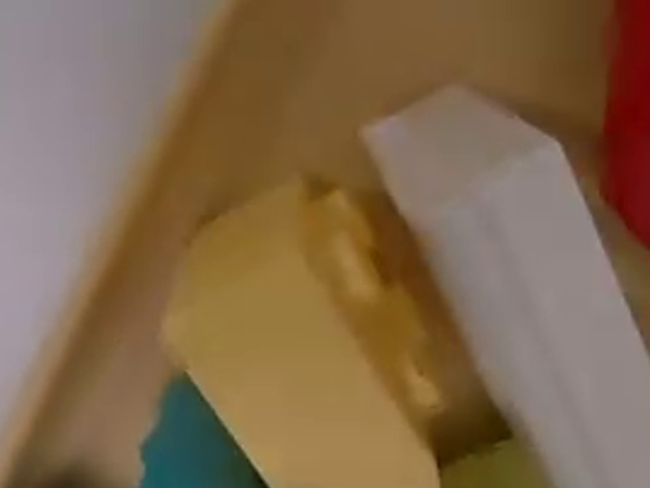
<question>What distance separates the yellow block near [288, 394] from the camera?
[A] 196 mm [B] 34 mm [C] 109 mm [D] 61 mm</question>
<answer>[C]</answer>
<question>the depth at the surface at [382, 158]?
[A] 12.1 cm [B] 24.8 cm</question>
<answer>[A]</answer>
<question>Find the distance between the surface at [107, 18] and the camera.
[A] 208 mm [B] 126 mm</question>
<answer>[B]</answer>
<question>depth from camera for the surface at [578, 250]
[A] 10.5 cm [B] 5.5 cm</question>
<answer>[A]</answer>
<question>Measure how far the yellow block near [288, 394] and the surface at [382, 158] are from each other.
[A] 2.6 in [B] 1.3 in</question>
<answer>[B]</answer>
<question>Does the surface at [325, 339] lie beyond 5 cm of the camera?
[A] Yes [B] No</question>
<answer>[A]</answer>
